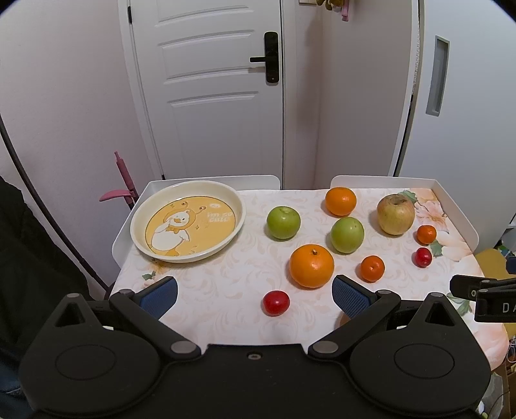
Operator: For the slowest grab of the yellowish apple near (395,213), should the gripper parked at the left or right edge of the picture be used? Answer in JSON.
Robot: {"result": "left"}
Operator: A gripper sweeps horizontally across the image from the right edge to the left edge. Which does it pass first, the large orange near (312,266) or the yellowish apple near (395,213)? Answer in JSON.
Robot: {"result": "the yellowish apple"}
